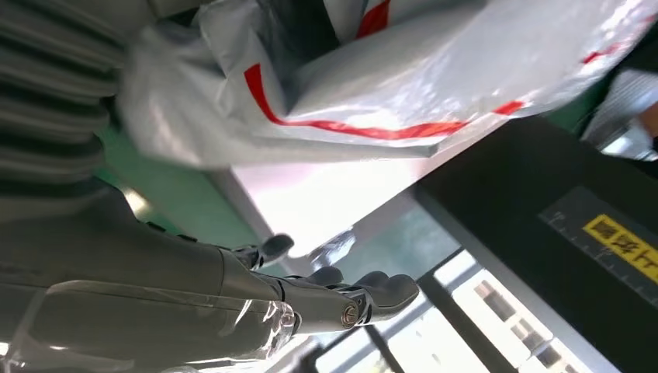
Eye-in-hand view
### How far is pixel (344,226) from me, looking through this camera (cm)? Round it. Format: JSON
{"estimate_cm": 32}

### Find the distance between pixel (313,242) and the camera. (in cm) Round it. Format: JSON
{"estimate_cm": 31}

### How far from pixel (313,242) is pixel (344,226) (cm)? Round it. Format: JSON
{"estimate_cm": 3}

